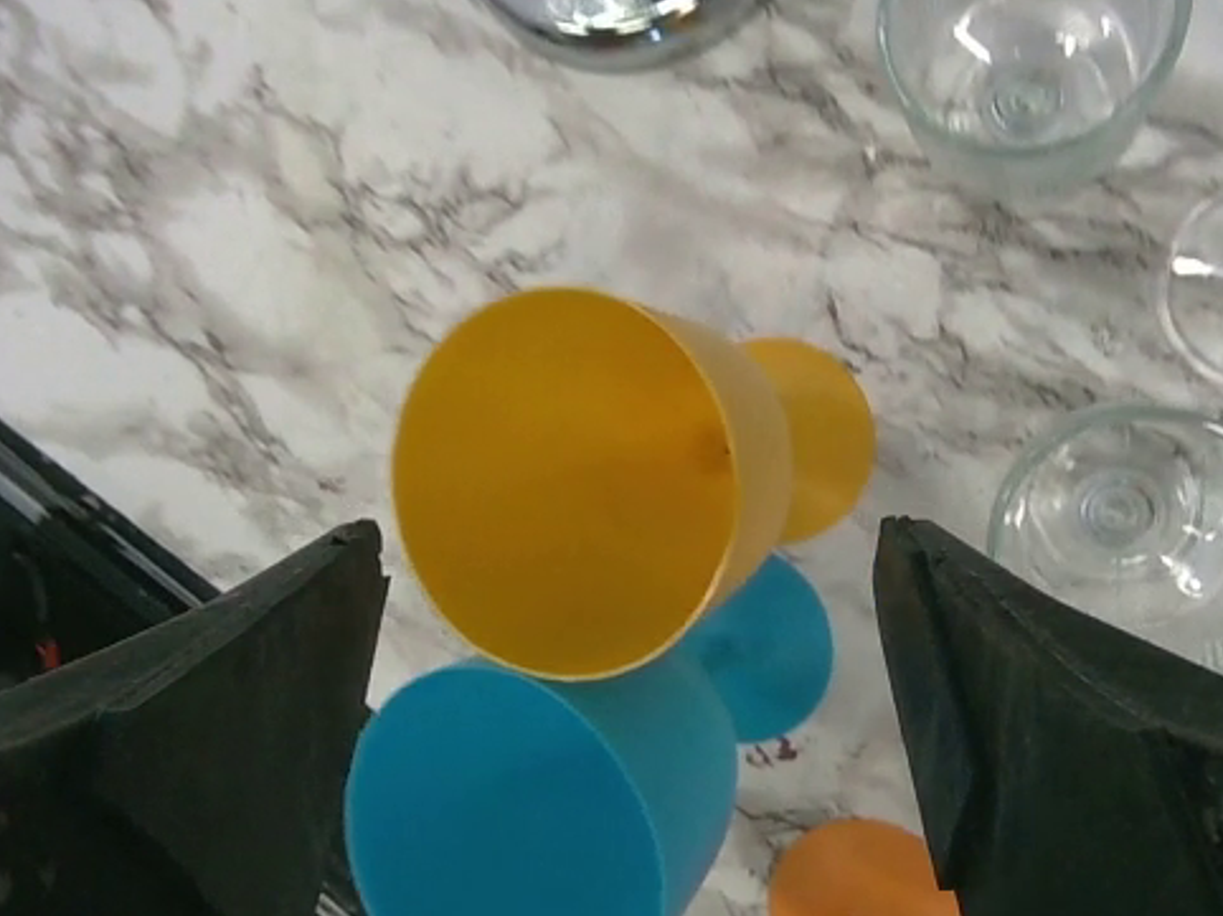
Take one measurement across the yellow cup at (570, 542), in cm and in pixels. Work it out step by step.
Real span ~ 8.4 cm
Edges: (529, 670), (645, 310)
Apparent span = sqrt((645 - 529)**2 + (670 - 310)**2) = 378 px
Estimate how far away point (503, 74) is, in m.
0.396
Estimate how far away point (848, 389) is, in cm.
34.8
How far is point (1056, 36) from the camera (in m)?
0.303
